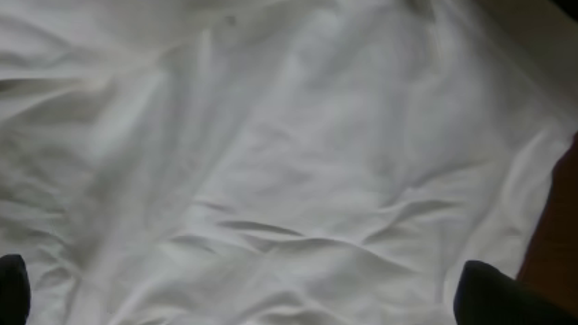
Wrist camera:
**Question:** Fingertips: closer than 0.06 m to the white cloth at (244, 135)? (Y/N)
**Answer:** N

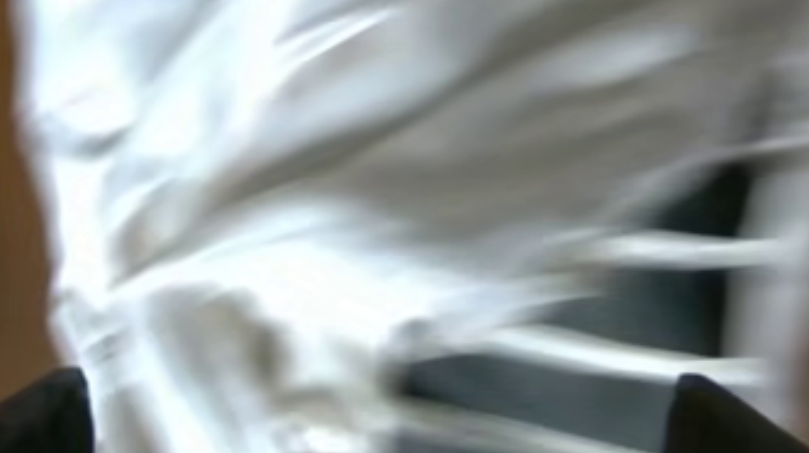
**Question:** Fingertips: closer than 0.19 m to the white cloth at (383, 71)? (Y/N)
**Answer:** Y

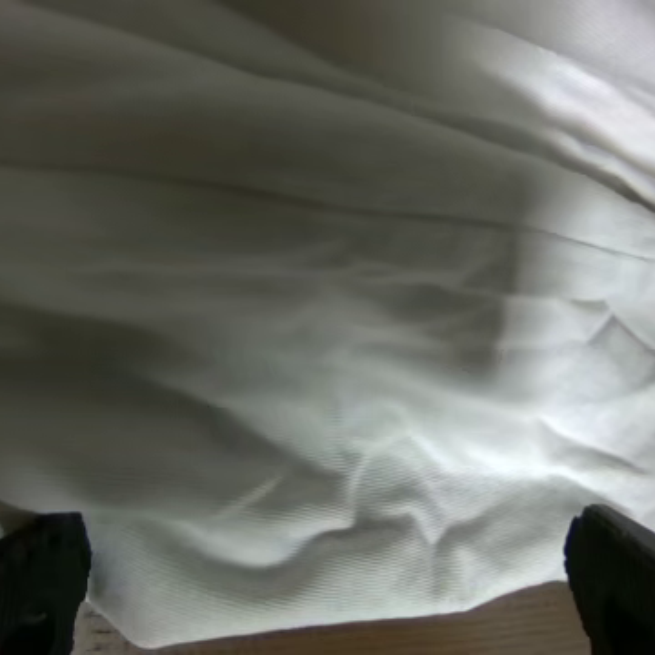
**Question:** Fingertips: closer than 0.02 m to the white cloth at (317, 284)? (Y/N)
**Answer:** N

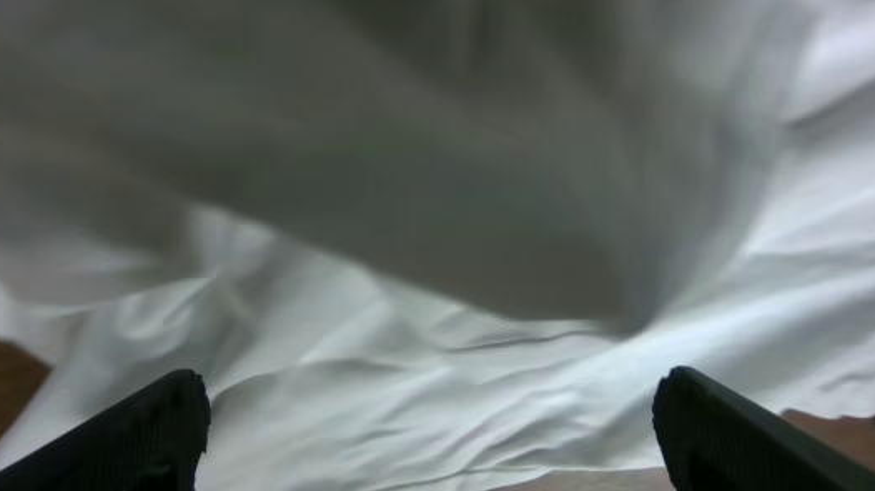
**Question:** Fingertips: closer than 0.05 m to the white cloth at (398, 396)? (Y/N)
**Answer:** N

